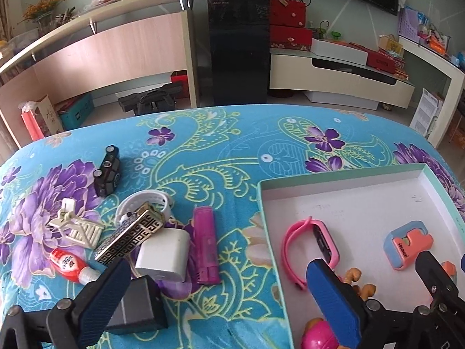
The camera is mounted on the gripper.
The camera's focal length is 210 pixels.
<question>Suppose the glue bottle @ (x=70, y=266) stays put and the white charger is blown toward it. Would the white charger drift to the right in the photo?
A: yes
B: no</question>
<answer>B: no</answer>
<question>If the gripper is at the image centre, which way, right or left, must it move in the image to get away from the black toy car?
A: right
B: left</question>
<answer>A: right</answer>
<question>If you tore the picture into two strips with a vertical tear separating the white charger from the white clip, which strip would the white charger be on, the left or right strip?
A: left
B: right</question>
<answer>B: right</answer>
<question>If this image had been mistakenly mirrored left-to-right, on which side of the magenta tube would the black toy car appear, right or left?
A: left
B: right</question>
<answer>B: right</answer>
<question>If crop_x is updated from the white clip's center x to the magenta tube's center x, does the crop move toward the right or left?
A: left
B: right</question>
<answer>B: right</answer>
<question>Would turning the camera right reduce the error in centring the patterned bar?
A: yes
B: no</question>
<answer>B: no</answer>
